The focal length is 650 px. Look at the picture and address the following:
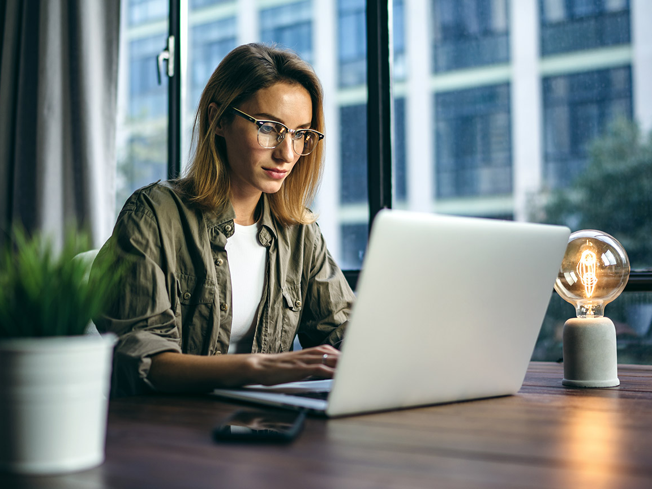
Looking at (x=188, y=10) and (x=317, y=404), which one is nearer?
(x=317, y=404)

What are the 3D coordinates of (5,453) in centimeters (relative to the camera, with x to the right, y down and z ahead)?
(-27, 17, 53)

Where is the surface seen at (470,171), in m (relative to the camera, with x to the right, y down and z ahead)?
(0.51, -0.26, 2.28)

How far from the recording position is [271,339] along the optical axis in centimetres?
142

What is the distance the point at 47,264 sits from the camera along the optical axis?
21.1 inches

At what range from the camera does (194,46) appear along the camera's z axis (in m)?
2.73

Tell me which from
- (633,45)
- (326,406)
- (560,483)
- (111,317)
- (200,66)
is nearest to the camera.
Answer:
(560,483)

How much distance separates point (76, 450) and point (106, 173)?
207cm

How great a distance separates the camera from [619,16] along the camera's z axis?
2003 mm

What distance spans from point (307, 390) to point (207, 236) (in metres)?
0.51

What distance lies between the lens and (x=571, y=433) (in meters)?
0.71

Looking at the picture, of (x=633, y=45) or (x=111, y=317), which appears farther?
(x=633, y=45)

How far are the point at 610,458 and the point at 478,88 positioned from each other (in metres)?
1.83

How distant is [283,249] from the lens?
148 cm

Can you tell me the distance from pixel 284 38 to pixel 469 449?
7.48 feet

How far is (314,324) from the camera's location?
1467 mm

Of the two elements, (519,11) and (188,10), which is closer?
(519,11)

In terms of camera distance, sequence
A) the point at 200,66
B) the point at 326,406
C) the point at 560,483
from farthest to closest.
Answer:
the point at 200,66 > the point at 326,406 > the point at 560,483

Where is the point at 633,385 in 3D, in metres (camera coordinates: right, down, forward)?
(0.51, 0.23, 1.09)

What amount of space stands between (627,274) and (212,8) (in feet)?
7.06

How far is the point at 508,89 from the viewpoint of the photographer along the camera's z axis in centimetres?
224

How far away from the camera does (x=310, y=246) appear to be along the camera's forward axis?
5.03 feet

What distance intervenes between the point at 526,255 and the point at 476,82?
1493mm
